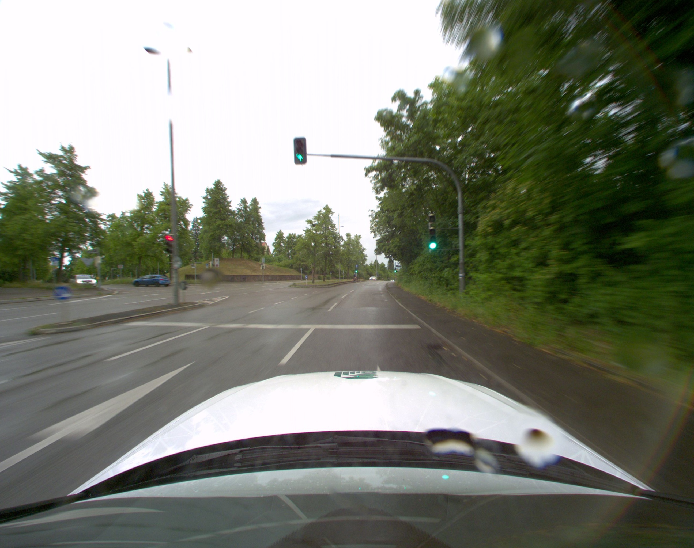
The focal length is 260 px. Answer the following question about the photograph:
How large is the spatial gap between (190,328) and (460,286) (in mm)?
10008

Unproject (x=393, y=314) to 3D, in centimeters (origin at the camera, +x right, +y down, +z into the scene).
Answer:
(159, 157, 991)

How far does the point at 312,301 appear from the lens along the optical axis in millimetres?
14601

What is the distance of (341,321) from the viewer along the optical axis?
8.43 meters

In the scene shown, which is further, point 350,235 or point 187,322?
point 350,235

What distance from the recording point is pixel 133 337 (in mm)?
6249

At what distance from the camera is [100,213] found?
2558 centimetres

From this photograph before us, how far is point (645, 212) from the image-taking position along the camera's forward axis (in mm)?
4606

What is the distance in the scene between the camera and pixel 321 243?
33.3 meters

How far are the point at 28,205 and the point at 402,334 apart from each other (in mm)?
42259

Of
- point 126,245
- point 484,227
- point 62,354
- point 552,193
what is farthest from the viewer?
point 126,245

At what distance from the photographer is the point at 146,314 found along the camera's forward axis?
361 inches

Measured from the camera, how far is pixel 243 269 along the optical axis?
156 feet

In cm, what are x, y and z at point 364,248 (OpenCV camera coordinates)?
(311, -599, 6678)

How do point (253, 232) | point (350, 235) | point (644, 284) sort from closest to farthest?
point (644, 284)
point (253, 232)
point (350, 235)

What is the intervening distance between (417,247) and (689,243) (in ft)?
72.0

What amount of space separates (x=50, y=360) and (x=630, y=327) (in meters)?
9.48

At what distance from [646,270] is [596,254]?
6.83 ft

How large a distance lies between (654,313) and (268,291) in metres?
22.2

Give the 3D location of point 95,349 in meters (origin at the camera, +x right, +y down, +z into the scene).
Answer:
(-5.17, 1.53, 5.25)

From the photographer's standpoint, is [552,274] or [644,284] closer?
[644,284]

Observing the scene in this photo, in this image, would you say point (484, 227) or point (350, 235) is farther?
point (350, 235)

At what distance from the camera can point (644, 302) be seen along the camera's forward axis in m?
3.69
